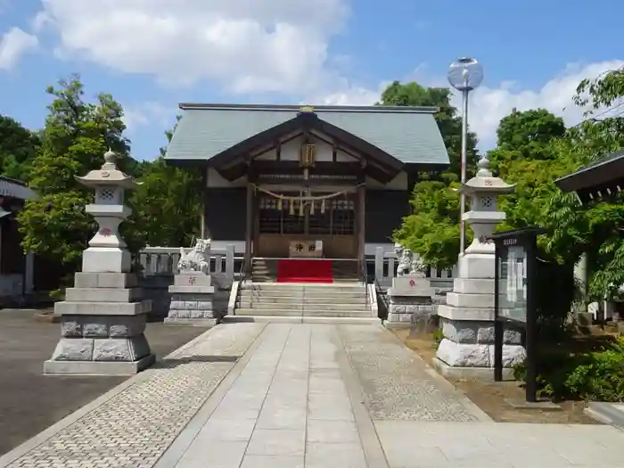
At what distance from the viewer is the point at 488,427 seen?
7.71 metres

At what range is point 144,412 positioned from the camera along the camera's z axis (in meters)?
8.16

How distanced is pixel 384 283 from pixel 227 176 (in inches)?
318

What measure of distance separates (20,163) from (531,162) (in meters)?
34.7

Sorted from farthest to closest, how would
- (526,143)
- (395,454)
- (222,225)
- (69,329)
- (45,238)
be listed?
(526,143) > (222,225) > (45,238) > (69,329) > (395,454)

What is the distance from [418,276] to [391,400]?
39.4 feet

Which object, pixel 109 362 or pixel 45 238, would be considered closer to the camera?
pixel 109 362

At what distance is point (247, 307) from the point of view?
896 inches

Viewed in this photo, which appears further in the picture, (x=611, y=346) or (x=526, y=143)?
(x=526, y=143)

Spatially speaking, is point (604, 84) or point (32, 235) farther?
point (32, 235)

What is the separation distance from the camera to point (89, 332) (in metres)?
11.3

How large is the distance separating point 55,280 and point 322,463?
28.3m

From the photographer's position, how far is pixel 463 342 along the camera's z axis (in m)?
11.3

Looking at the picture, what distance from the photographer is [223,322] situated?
20891 millimetres

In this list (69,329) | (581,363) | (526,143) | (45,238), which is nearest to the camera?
(581,363)

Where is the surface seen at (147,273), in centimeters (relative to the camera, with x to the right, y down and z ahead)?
(-586, 140, 2408)

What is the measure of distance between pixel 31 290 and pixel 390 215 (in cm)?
1605

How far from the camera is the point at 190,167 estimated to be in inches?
1124

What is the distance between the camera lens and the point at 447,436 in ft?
23.8

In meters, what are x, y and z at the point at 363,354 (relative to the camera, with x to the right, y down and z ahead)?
(1.08, 2.54, 14.27)

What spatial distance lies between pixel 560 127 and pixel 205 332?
2850 centimetres

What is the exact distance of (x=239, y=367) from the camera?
11844 millimetres

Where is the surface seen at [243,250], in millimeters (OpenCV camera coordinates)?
(-2803, 660, 27797)
